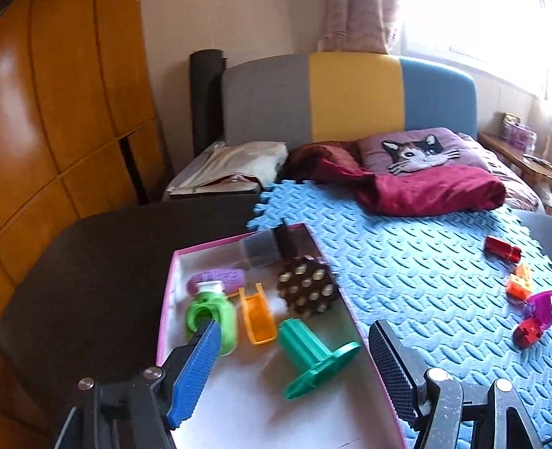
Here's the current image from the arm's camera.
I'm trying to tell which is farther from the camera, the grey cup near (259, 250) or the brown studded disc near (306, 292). the grey cup
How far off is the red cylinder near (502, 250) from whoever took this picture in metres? 0.268 m
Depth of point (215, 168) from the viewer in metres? 0.753 m
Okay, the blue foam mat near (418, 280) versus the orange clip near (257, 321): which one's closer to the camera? the orange clip
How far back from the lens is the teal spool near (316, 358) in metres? 0.174 m
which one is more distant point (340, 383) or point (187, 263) point (187, 263)
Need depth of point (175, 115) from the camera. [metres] 1.287 m
